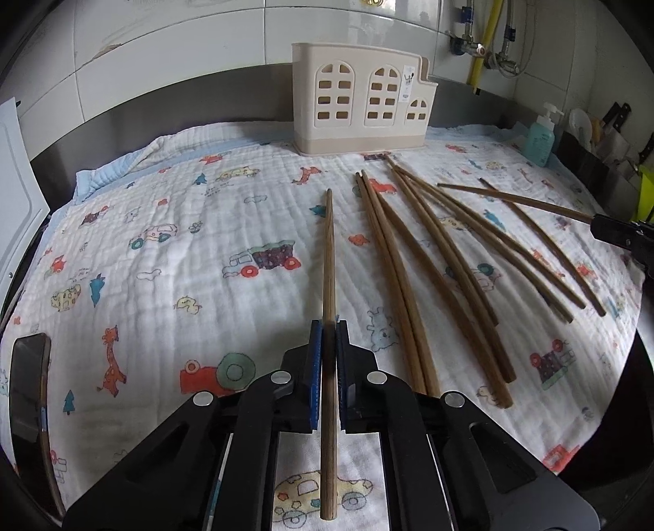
Given the brown wooden chopstick at x=329, y=261 and the point at x=211, y=137, return the one farther from the camera.
=> The point at x=211, y=137
For my depth test, please say which of the beige utensil holder at x=360, y=102 and the printed cloth at x=164, y=253 is the farther object.
=> The beige utensil holder
Is the point at x=290, y=190 nearer to the point the photo was taken from than the point at x=508, y=139? Yes or no?
=> Yes
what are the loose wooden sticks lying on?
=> the loose wooden sticks are lying on a white cloth printed with cars and animals.
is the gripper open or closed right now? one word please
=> closed
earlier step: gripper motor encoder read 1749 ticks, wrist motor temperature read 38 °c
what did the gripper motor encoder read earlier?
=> 1749 ticks
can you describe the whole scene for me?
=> a black two-jaw gripper reaches over a white cloth with colorful cartoon prints, with several brown wooden sticks on it. a beige holder with little window cutouts stands at the back, and a teal pump bottle is off to the right. white tiles and some pipes are visible behind everything.
